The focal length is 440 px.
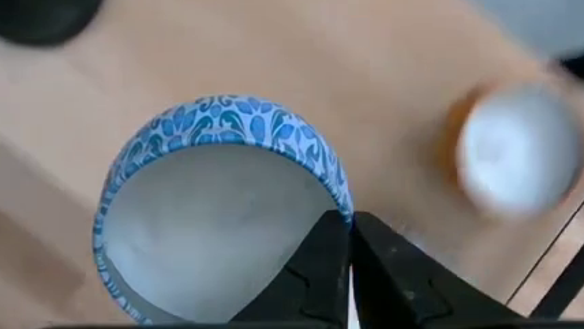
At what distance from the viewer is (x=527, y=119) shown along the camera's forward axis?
0.615 feet

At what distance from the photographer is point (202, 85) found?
213 mm

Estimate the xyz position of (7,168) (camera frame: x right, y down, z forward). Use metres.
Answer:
(-0.228, 0.003, 0.361)

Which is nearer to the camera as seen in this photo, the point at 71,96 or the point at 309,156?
the point at 309,156

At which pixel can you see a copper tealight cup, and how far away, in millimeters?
[521, 152], 188 millimeters

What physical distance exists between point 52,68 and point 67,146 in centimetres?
3.8

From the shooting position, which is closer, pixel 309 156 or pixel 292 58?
pixel 309 156

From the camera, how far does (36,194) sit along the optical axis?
0.363m

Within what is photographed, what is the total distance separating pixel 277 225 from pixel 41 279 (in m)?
0.330

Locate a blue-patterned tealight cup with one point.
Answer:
(216,213)

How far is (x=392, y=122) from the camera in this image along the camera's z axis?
0.213m

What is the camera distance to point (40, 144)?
215 millimetres

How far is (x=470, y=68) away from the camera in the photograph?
0.211m

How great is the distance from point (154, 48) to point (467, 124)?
14.7 centimetres

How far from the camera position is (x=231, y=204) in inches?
4.36

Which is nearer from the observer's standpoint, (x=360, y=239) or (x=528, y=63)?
(x=360, y=239)

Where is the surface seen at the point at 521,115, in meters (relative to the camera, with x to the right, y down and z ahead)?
(0.101, -0.022, 0.187)

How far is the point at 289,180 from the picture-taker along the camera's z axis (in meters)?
0.108

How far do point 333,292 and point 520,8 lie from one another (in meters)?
0.809
